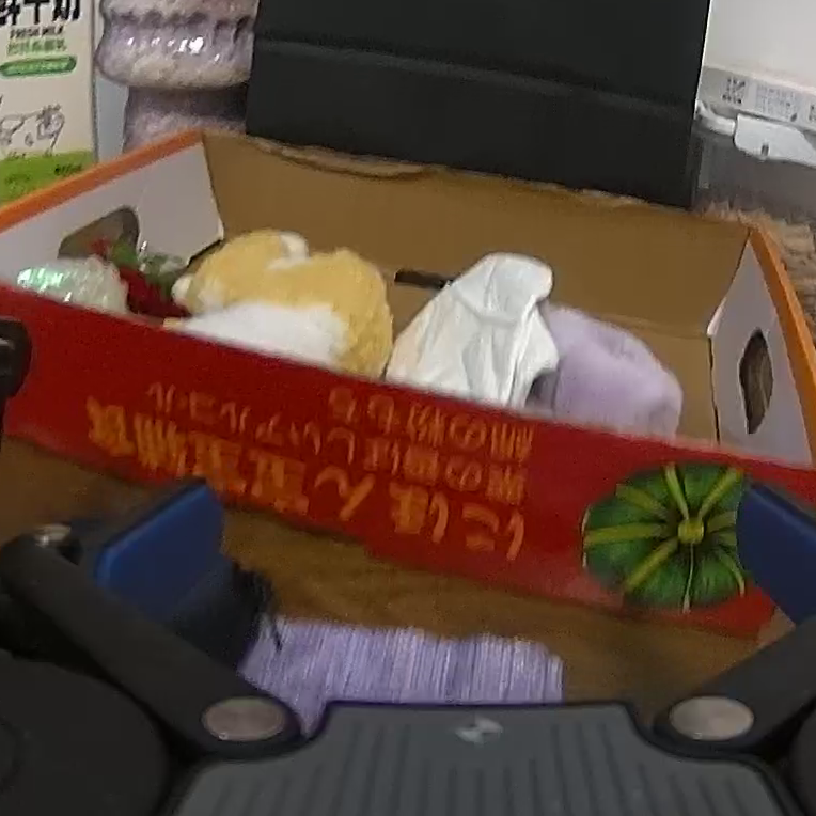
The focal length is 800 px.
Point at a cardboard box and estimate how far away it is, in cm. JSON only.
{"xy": [488, 495], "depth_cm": 22.8}
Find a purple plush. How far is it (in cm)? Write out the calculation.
Position in the image: (607, 378)
Endpoints: (559, 363), (679, 385)
Size in the image = sqrt((679 - 559)^2 + (385 - 363)^2) = 122 px
True size: about 3.9 cm
Depth = focal length * true size / size in the image = 800 * 3.9 / 122 = 25.6 cm
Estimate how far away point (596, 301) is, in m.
0.44
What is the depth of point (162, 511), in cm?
11.0
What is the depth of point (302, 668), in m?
0.20
